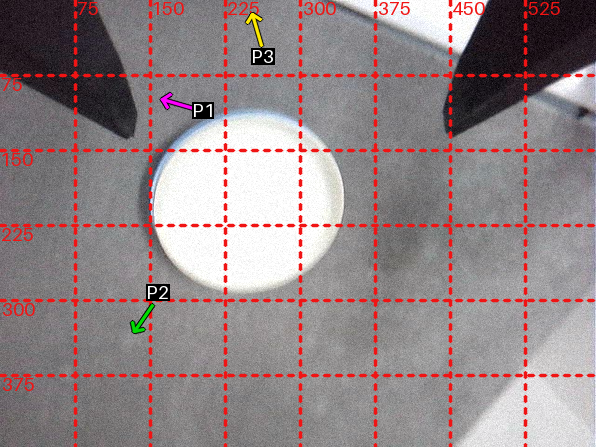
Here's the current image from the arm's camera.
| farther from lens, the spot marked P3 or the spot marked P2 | the spot marked P2 |
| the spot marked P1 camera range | 39 centimetres |
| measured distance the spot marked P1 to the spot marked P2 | 29 centimetres |
